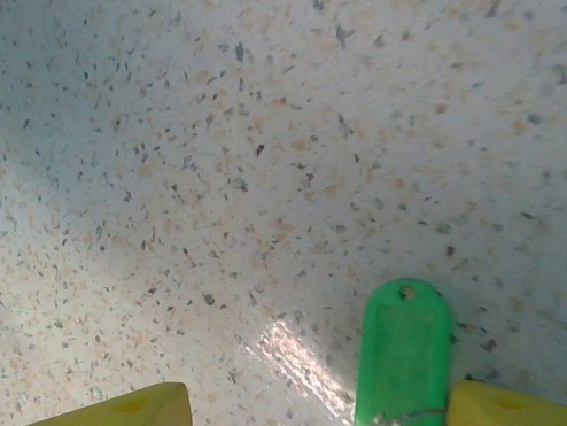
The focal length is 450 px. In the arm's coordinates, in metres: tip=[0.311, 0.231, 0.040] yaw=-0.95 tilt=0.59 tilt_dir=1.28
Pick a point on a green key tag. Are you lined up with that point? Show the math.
Green key tag: at (408, 318)
Spot straight below the gripper: (354, 370)
Offset right in the picture ≈ 0.013 m
Offset up in the picture ≈ 0.014 m
Picture right, in the arm's axes = (cos(yaw), sin(yaw)) = (cos(-0.95), sin(-0.95)) = (0.582, -0.813)
Picture up, in the arm's axes = (-sin(yaw), cos(yaw)) = (0.813, 0.582)
Move = offset right · picture right + offset up · picture up = 0.013 · (0.582, -0.813) + 0.014 · (0.813, 0.582) = (0.019, -0.002) m
New position = tip + move = (0.311, 0.231) + (0.019, -0.002) = (0.330, 0.229) m
Length of the move = √(0.019² + (-0.002)²) = 0.019 m
Lined up (within 0.02 m)? 0.019 < 0.02, so yes
